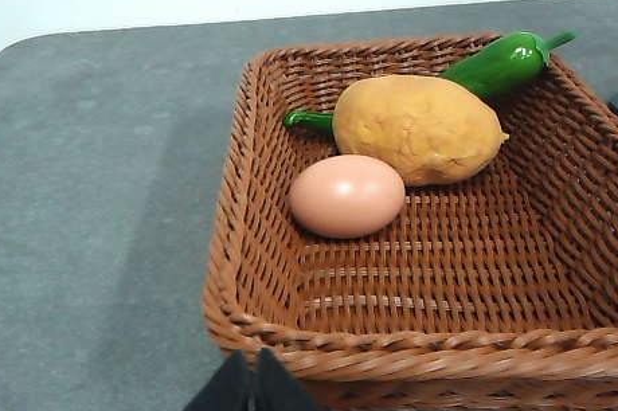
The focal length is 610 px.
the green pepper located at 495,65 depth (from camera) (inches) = 14
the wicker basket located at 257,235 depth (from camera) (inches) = 11
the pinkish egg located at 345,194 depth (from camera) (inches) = 12
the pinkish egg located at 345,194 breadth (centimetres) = 6
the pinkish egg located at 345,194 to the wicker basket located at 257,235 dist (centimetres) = 6
